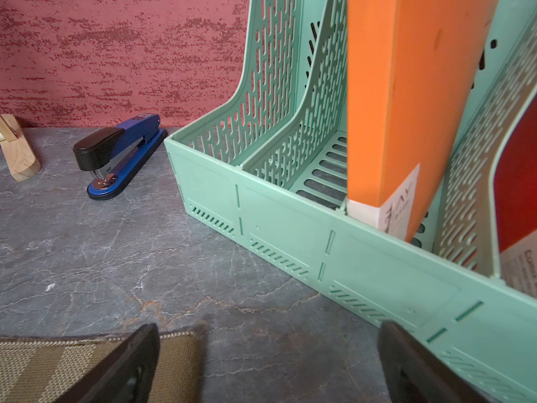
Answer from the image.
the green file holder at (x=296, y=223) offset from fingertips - right: 2.1 cm, then up: 0.3 cm, then forward: 8.2 cm
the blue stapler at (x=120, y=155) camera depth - 31.1 cm
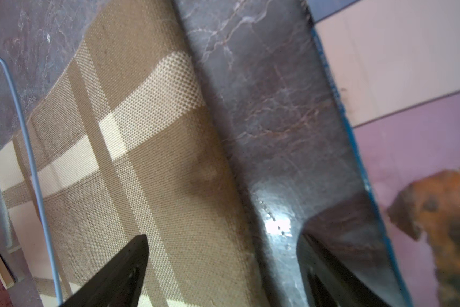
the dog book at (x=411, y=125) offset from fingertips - right: 6.7 cm, then up: 6.5 cm, then back: 0.3 cm
